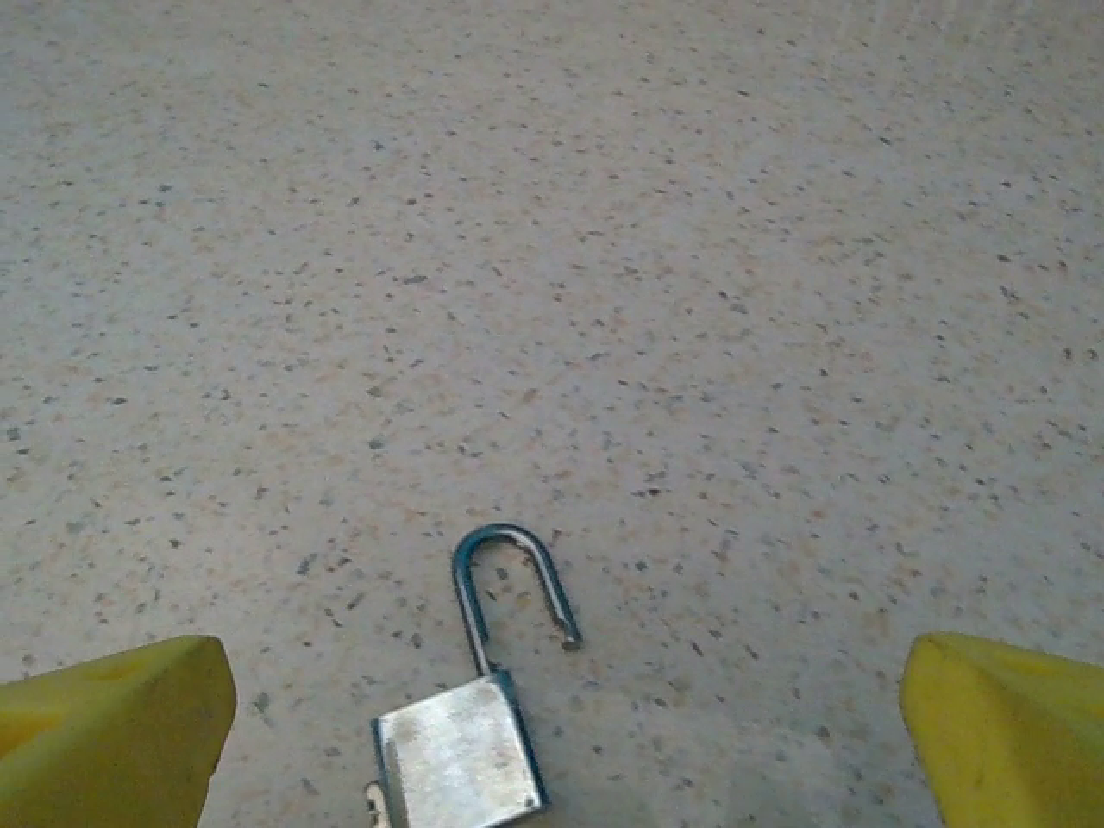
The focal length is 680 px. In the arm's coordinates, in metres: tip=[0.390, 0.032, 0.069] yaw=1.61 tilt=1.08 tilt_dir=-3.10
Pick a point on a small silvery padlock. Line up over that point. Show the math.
Small silvery padlock: pixel (454, 751)
Going straight down, the gripper lands at: (563, 748)
Offset right in the image ≈ -0.021 m
Offset up in the image ≈ -0.002 m
Image right, in the arm's axes = (cos(yaw), sin(yaw)) = (cos(1.61), sin(1.61)) = (-0.039, 0.999)
Image up, in the arm's axes = (-sin(yaw), cos(yaw)) = (-0.999, -0.039)
Move = offset right · image right + offset up · image up = -0.021 · (-0.039, 0.999) + (-0.002) · (-0.999, -0.039) = (0.003, -0.021) m
Goal = tip + move = (0.390, 0.032) + (0.003, -0.021) = (0.393, 0.011) m
Distance to move = √(0.003² + (-0.021)²) = 0.021 m
Lined up before moving (within 0.02 m)? 0.021 ≥ 0.02, so no
